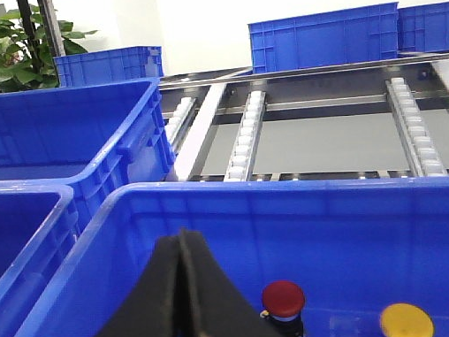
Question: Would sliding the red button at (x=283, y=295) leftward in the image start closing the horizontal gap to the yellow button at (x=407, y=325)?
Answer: no

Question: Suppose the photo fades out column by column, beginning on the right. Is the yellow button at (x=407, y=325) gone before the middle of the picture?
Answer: yes

